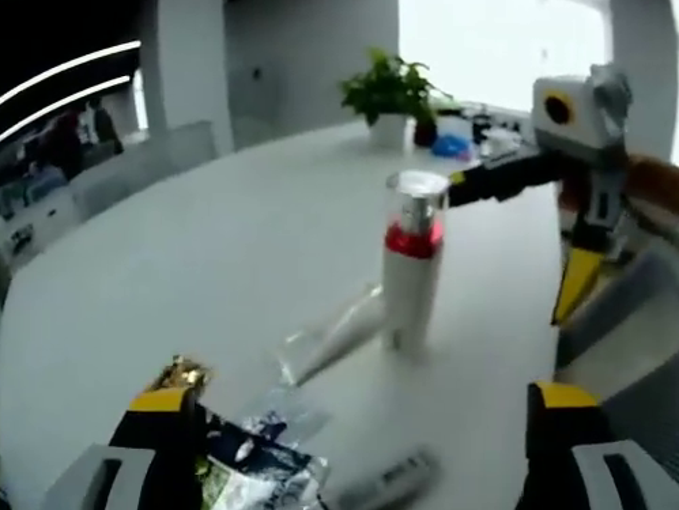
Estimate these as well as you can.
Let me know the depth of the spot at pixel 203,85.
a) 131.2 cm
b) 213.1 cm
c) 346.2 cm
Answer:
b
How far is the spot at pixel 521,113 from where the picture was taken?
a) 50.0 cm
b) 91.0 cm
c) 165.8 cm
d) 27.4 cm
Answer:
c
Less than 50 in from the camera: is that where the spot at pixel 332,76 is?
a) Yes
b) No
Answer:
b
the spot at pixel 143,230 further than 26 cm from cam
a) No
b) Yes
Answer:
b
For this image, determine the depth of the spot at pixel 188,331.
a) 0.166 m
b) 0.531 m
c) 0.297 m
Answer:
c
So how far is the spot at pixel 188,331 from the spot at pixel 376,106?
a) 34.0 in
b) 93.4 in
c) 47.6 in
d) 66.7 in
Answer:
a
